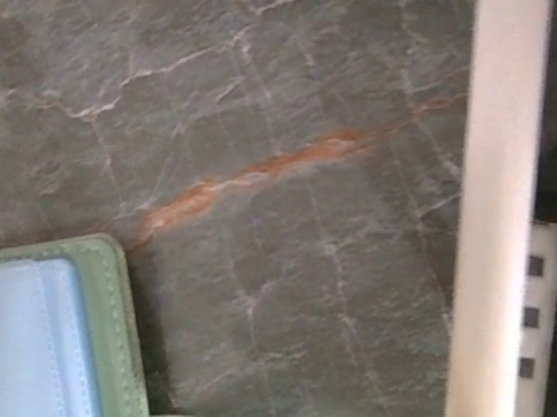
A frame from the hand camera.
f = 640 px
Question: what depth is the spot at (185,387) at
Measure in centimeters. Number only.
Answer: 14

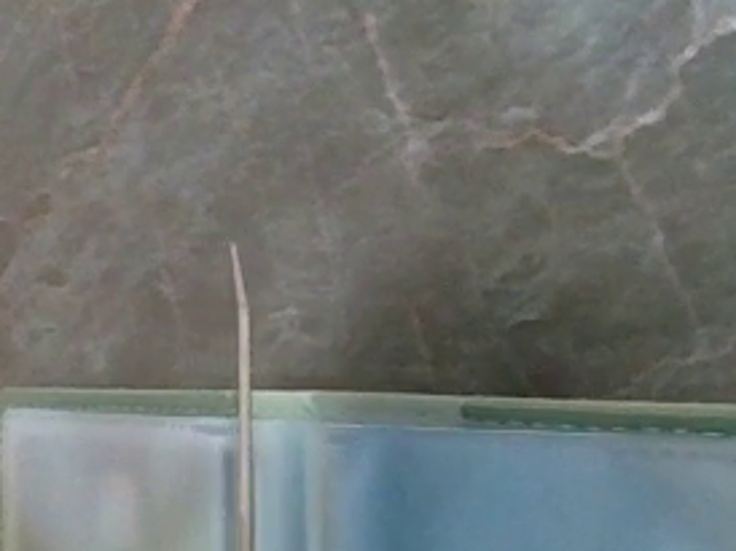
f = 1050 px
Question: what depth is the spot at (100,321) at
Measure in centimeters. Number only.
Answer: 17

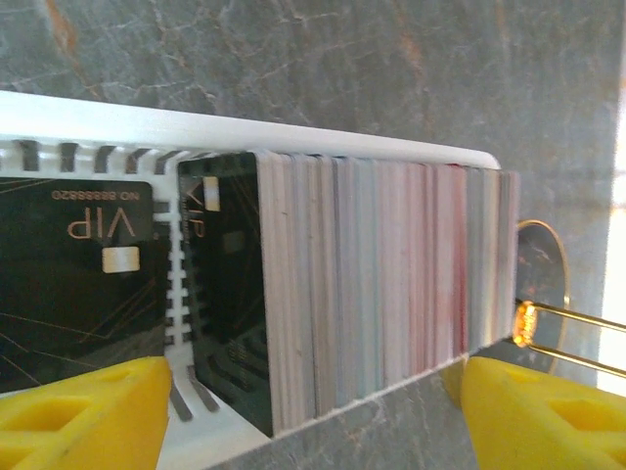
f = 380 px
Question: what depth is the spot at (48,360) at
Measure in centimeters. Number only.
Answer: 12

